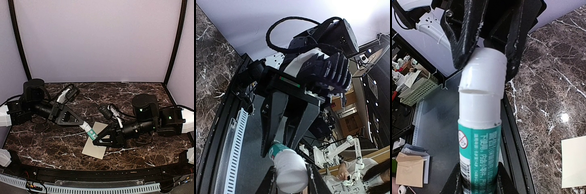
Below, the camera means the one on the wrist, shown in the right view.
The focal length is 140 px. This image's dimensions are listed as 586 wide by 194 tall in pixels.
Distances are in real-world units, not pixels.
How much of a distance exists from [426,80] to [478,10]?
2.282ft

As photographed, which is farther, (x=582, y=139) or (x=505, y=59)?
(x=582, y=139)

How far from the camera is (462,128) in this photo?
0.07 meters

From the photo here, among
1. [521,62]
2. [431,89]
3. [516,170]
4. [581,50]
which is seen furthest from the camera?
[431,89]

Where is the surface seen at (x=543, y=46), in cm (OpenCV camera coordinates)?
(20.9, -19.0, 48.6)

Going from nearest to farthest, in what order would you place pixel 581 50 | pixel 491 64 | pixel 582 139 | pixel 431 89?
pixel 491 64 < pixel 582 139 < pixel 581 50 < pixel 431 89

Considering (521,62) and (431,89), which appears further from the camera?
(431,89)

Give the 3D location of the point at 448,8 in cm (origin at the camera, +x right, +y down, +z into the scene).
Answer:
(-3.2, -7.3, 9.7)

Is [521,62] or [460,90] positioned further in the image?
[521,62]

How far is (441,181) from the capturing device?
0.38 metres

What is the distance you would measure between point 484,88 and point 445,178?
434 millimetres

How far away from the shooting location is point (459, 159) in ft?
1.31

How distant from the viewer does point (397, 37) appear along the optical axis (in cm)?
50.2

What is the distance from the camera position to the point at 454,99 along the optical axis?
0.59 metres

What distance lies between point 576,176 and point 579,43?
0.41 m

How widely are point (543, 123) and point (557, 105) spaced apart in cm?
5.9

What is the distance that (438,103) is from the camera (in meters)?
0.64

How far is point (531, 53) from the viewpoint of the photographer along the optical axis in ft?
1.63

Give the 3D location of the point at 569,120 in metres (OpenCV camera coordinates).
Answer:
(0.195, 0.057, 0.300)

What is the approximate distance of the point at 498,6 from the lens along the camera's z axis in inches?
4.37

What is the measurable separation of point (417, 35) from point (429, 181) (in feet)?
2.00

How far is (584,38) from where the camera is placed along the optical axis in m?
0.40

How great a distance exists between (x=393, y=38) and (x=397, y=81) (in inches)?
26.39
